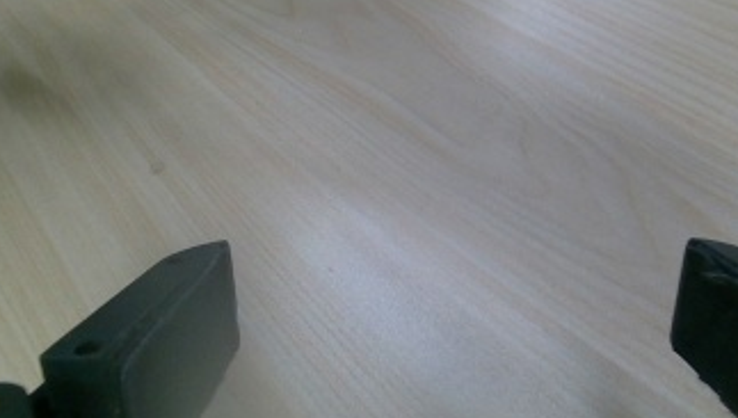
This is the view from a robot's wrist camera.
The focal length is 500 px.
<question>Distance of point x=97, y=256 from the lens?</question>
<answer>Roughly 6.7 in.</answer>
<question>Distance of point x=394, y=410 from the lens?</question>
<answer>Roughly 4.9 in.</answer>
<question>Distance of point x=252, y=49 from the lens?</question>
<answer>Roughly 8.7 in.</answer>
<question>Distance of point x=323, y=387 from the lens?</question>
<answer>Roughly 5.2 in.</answer>
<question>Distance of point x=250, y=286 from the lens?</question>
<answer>Roughly 6.0 in.</answer>
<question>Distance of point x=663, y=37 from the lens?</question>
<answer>Roughly 7.2 in.</answer>
